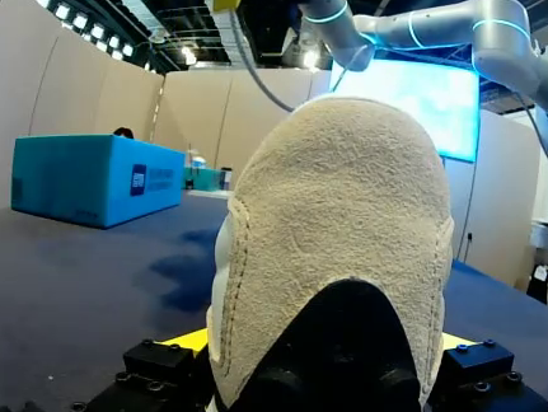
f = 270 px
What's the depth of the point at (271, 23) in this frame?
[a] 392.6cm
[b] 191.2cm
a
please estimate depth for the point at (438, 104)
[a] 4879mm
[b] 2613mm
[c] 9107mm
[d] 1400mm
d
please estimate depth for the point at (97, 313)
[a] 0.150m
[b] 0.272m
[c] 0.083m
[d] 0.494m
a
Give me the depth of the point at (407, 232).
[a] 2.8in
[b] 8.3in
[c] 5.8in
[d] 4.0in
a
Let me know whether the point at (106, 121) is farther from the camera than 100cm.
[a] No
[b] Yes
b
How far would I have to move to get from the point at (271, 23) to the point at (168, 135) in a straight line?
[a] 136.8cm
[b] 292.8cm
b
